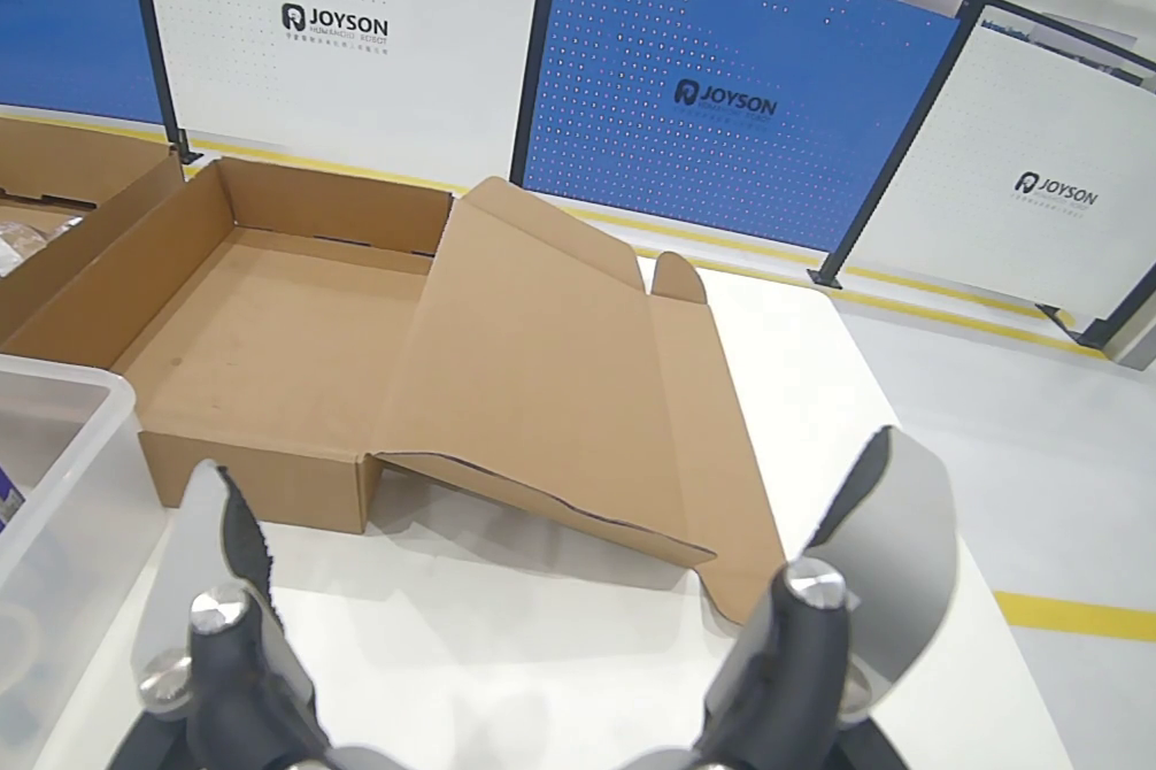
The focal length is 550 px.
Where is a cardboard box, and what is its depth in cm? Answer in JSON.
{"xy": [286, 331], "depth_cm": 42.7}
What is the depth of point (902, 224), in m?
2.358
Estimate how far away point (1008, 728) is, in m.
0.297
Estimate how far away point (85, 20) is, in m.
2.041
